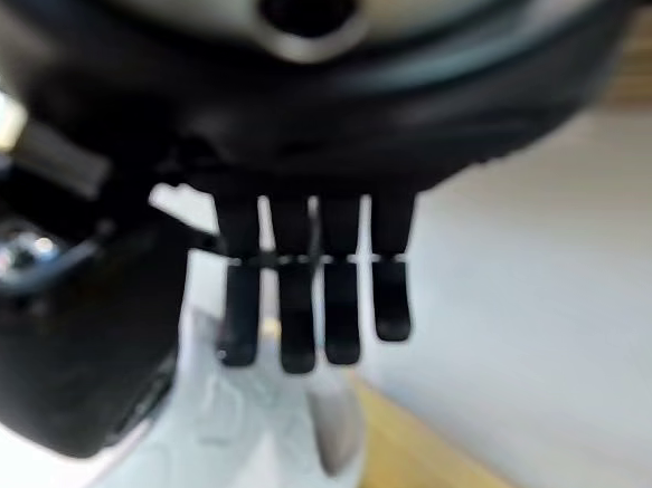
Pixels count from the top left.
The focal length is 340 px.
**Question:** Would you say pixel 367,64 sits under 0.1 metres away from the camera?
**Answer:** Yes

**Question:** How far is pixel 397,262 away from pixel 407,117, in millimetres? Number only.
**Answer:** 70

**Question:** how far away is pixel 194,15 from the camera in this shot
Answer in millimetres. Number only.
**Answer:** 41

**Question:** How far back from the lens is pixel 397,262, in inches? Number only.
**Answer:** 4.5

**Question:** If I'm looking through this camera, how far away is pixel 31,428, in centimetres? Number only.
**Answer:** 6.9

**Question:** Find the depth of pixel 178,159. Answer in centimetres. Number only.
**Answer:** 6.8

